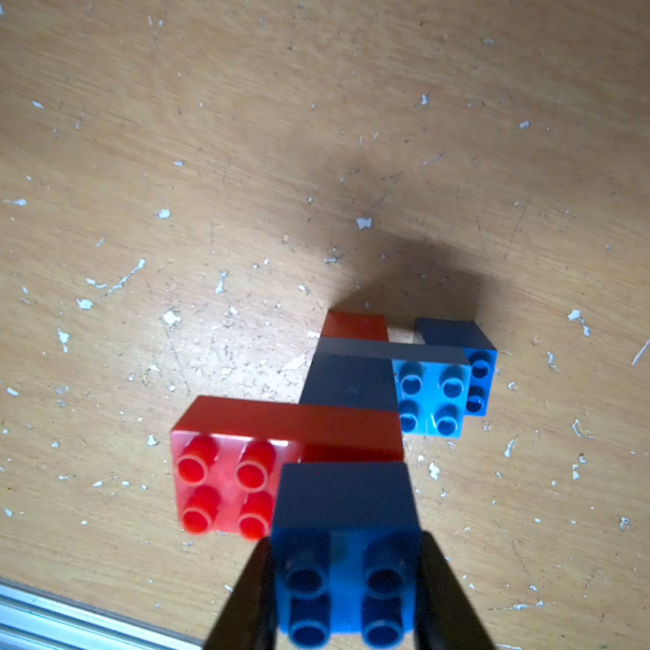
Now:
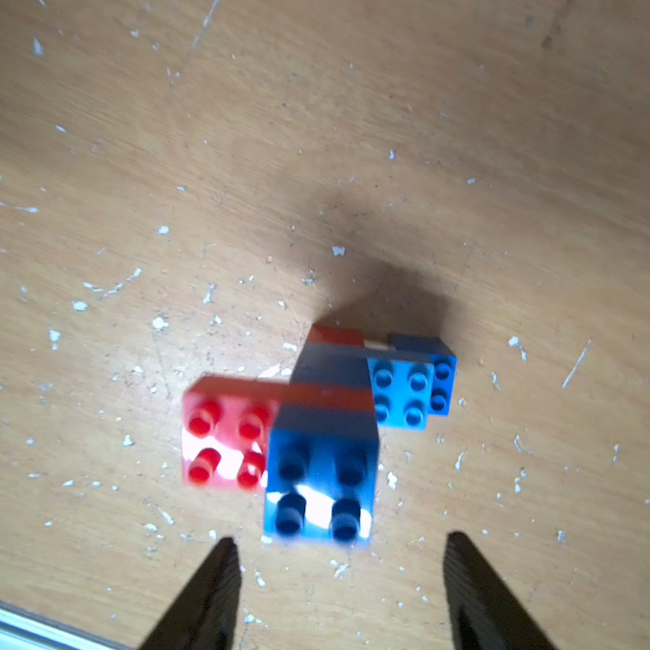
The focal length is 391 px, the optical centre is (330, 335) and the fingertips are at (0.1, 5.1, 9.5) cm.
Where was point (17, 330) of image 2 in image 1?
[25, 333]
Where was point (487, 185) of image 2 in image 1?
[545, 127]
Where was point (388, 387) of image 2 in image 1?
[416, 392]
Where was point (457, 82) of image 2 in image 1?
out of view
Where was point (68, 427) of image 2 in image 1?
[90, 429]
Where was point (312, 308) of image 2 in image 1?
[337, 290]
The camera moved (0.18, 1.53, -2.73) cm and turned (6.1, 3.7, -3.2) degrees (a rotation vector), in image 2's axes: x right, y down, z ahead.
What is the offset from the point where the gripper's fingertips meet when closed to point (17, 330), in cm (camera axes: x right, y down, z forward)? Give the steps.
Same point in image 1: (25, 333)
Lens distortion: small
Without the rotation = (25, 333) rotated by (-6.1, -3.7, 3.2) degrees = (-19, 357)
Disparity in x = -19 - 17 = -36 px
Pixels from centre = -19 - 330 = -349 px
Depth = (focal length * move right - pixels from centre * move ahead) / disparity = (391 * 0.18 - (-349) * (-2.73)) / (-36) = (70.38 - 952.77) / (-36) = -882.39 / (-36) = 24.5 cm
Right of the camera = (x - centre x) * depth / focal length = (17 - 330) * 24.5 / 391 = -19.6 cm
Down from the camera = (y - centre y) * depth / focal length = (330 - 335) * 24.5 / 391 = -0.3 cm
Offset = (right, down, depth) - fingertips = (-19.6, -0.3, 24.5) - (0.1, 5.1, 9.5) = (-19.7, -5.4, 15.0) cm
Between the fingers? no
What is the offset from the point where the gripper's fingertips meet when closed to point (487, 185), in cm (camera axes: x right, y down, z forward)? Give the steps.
Same point in image 1: (545, 127)
Lens distortion: small
Without the rotation = (545, 127) rotated by (-6.1, -3.7, 3.2) degrees = (513, 194)
Disparity in x = 513 - 487 = 26 px
Pixels from centre = 513 - 330 = 183 px
Depth = (focal length * move right - pixels from centre * move ahead) / disparity = (391 * 0.18 - 183 * (-2.73)) / 26 = (70.38 - (-499.59)) / 26 = 569.97 / 26 = 21.9 cm
Right of the camera: about 8.8 cm
Down from the camera: about -7.8 cm
Offset = (right, down, depth) - fingertips = (8.8, -7.8, 21.9) - (0.1, 5.1, 9.5) = (8.7, -12.9, 12.4) cm
Between the fingers? no
